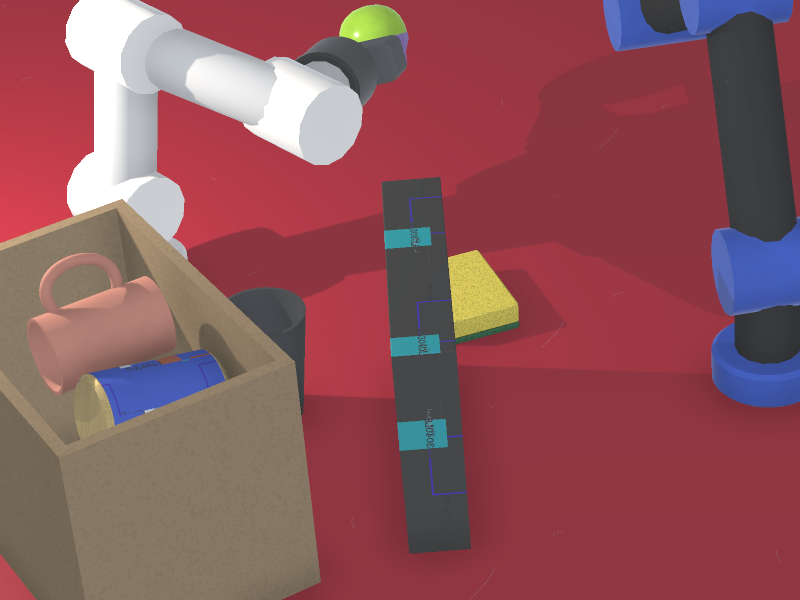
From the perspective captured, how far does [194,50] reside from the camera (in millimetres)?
2317

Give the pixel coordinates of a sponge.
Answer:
(479, 299)

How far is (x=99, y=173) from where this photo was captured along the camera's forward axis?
239.4 centimetres

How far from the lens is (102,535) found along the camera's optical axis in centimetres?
195.3

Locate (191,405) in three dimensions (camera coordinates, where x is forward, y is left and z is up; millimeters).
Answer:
(1941, 157, -79)

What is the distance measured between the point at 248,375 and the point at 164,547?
5.95 inches

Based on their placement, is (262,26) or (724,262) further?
(262,26)

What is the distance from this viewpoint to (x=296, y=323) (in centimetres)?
222.0

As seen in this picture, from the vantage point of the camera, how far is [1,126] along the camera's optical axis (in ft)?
9.06

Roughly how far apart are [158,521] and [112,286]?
0.716 ft

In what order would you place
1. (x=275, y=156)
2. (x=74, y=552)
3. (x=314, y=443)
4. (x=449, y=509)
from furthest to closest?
(x=275, y=156), (x=314, y=443), (x=449, y=509), (x=74, y=552)

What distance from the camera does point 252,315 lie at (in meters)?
2.28

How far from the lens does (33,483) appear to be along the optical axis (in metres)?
1.99

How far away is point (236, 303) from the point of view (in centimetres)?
226.6

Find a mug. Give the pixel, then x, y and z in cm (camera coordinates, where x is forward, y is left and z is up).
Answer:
(98, 326), at (205.3, 24.0, -2.1)

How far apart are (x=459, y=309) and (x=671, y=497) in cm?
31.0

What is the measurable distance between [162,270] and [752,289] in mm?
498

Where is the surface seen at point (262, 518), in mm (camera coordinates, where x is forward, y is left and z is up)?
(2032, 108, -172)

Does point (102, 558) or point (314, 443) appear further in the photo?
point (314, 443)
